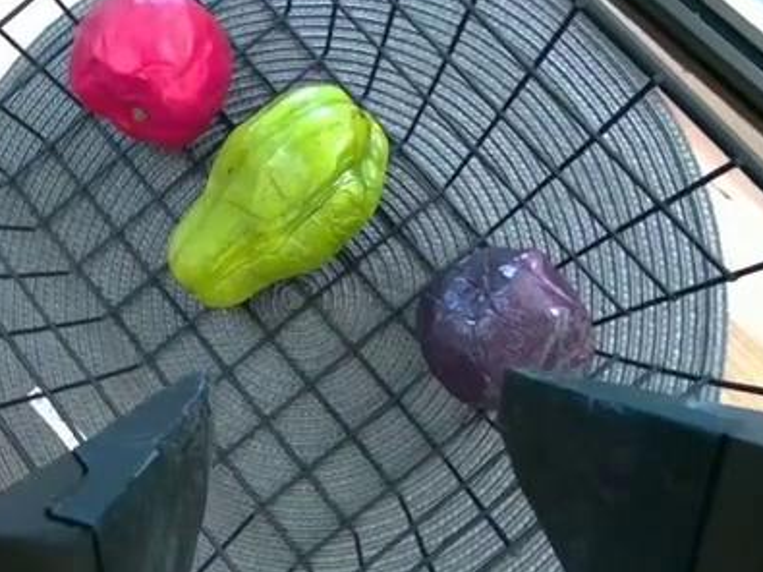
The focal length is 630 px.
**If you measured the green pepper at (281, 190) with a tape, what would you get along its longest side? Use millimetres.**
102

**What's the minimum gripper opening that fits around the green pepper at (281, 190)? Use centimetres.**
6.3

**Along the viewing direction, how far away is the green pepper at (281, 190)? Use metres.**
0.235

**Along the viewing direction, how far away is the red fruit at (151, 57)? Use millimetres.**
249

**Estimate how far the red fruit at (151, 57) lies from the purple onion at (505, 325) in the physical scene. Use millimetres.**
172

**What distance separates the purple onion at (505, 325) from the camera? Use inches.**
8.9

